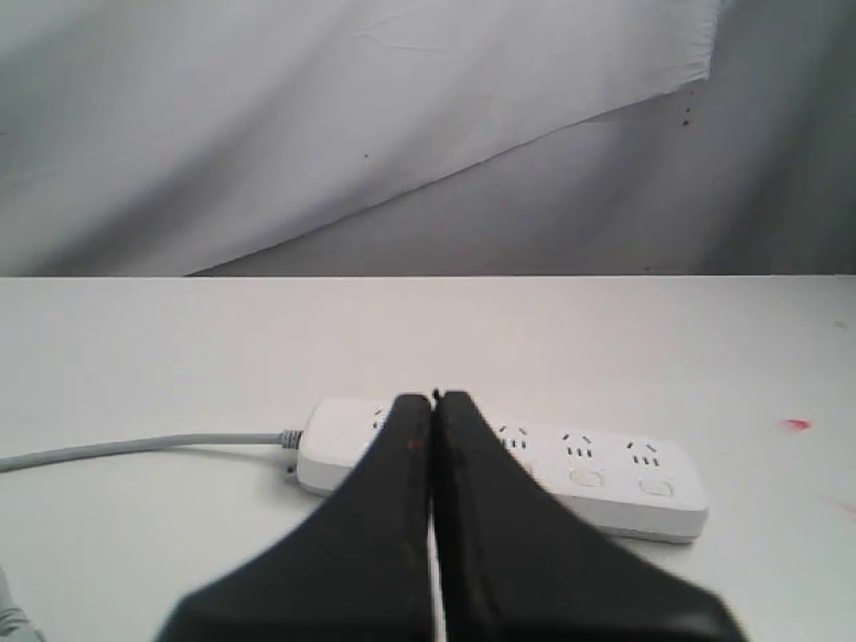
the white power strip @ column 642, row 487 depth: 39.2cm
